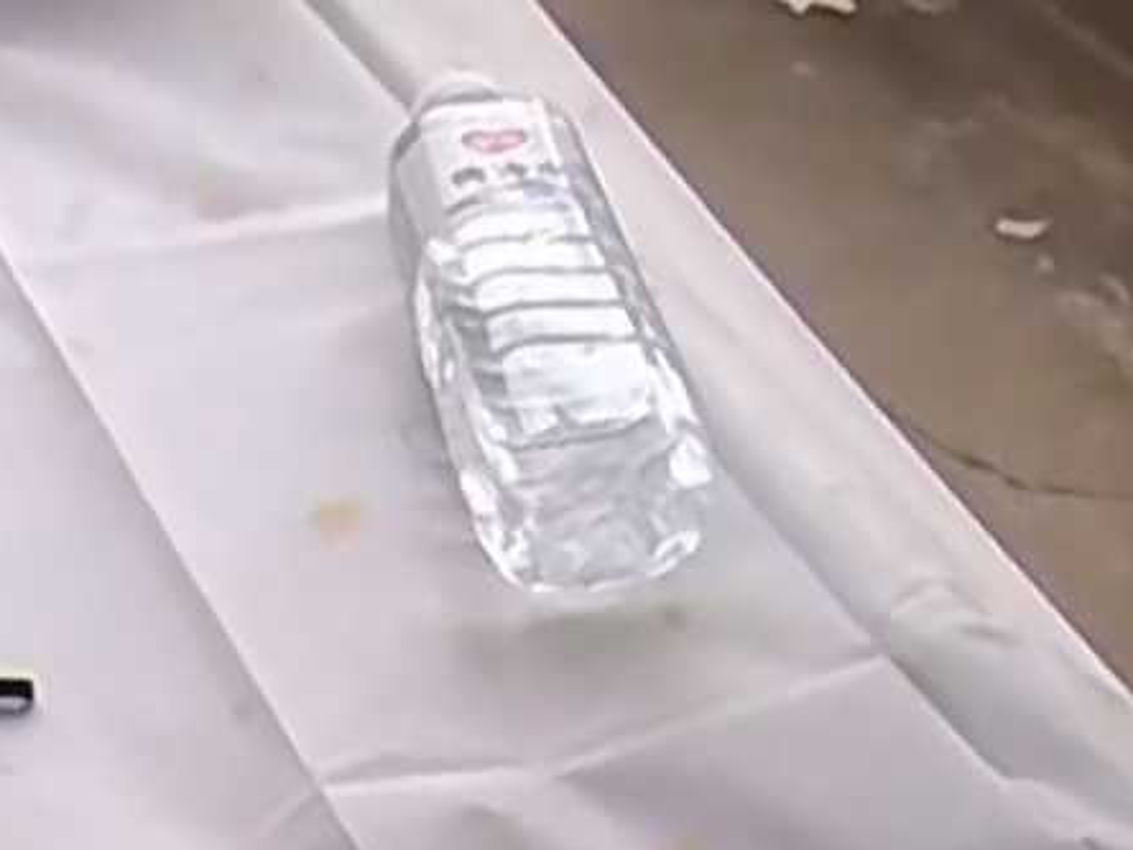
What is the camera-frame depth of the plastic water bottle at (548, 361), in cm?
57.9
